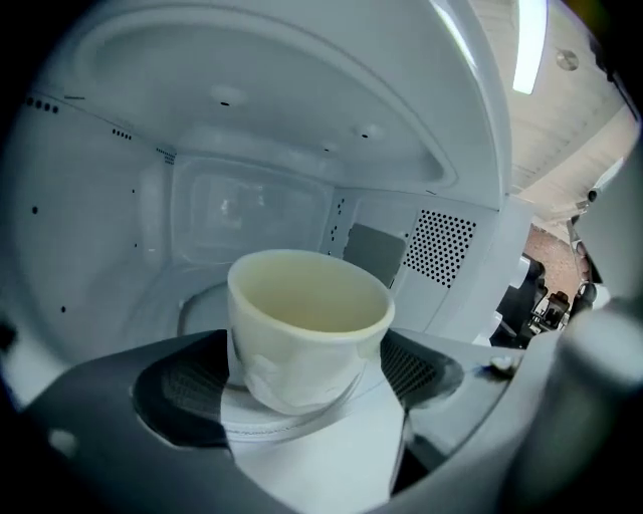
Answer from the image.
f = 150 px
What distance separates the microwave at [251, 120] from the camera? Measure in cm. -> The range from the camera to the microwave at [251, 120] is 11.9 centimeters.
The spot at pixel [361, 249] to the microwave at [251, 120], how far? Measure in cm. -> Straight-line distance, the spot at pixel [361, 249] to the microwave at [251, 120]: 21.7 centimeters.
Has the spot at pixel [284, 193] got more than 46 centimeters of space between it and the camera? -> Nope.
